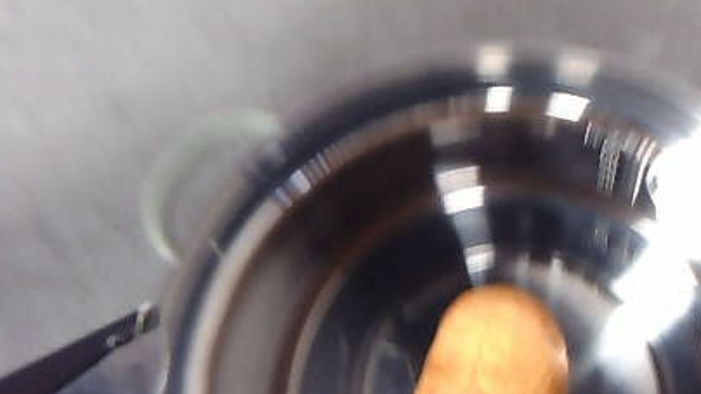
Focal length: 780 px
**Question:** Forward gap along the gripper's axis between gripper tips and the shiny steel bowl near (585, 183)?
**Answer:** Around 7.3 inches.

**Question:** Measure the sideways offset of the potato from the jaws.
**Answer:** 0.7 inches right.

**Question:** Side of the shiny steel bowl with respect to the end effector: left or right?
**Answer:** Right.

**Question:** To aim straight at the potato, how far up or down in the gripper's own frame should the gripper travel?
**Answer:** 3.8 inches down.

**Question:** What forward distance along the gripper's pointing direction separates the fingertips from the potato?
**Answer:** Around 4.5 inches.

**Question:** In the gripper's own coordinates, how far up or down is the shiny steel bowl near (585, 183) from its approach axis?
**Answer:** 1.9 inches down.

